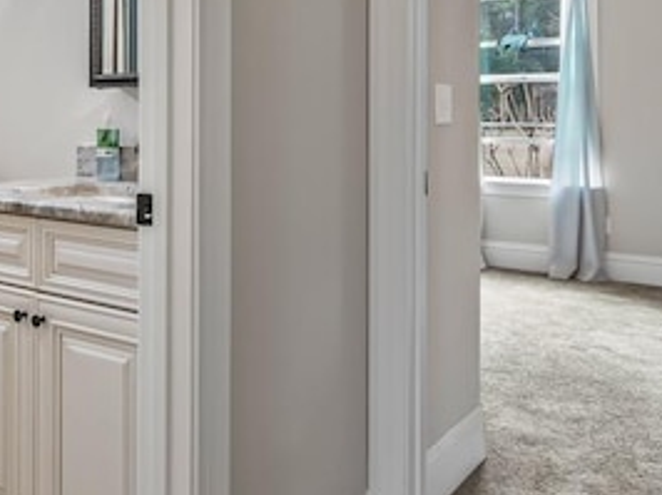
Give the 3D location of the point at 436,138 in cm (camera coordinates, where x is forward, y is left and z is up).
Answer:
(218, -28, 31)

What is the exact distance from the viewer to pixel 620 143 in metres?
5.27

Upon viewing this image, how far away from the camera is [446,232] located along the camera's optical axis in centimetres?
232

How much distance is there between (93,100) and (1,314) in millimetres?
791

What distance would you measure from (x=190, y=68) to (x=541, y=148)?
4.75 meters

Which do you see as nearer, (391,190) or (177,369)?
(177,369)

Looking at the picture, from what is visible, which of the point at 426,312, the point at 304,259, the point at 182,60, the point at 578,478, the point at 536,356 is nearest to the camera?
the point at 182,60

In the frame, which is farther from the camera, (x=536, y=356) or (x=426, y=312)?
(x=536, y=356)

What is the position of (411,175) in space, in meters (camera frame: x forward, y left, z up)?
(1.82, -0.18, 0.17)

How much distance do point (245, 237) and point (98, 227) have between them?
0.39m

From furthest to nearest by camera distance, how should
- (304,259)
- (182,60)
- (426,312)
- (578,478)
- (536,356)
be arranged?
(536,356)
(578,478)
(426,312)
(304,259)
(182,60)

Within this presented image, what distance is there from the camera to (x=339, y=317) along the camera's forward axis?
1.81 meters

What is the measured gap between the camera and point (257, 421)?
1.57 metres

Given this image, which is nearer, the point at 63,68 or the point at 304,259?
the point at 304,259

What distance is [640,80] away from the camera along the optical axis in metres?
5.13

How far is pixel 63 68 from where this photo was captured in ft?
7.74

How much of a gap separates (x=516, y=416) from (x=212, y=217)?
2.04 metres

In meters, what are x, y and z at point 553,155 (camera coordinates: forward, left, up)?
(5.46, -1.48, 0.66)

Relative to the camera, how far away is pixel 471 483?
2510mm

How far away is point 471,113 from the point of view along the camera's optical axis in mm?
2412

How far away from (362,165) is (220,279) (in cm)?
58

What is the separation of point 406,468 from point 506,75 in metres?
4.24

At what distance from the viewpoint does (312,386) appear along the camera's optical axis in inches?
68.2
